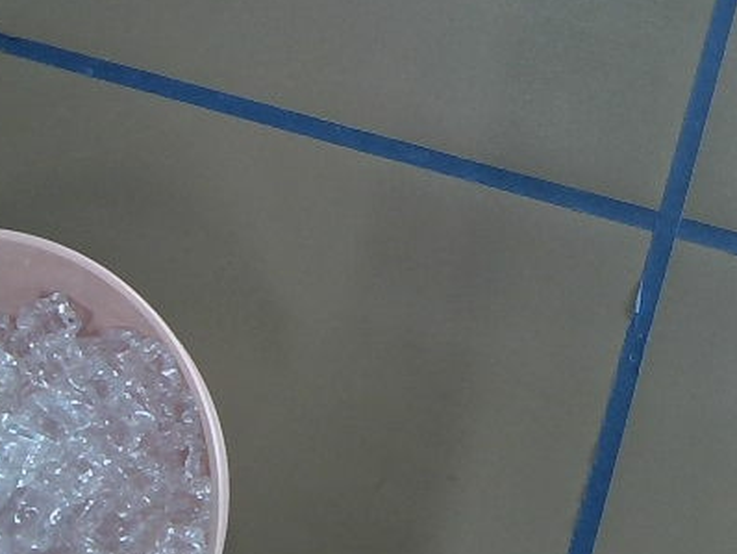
What's the z-distance of pixel (71, 467) from the camera? (in m) Just the number.

0.36

camera to pixel (650, 186) distance pls
(in m) Just the number.

0.39

What's the distance from my viewpoint to pixel (271, 384)? (in m) Just the number.

0.40

Less than 1 m between the lens and pixel (650, 0)? Yes or no?

Yes.

In this photo, does pixel (2, 56) lie less than 0.2 m from the point the shot was taken from? Yes or no?

No.

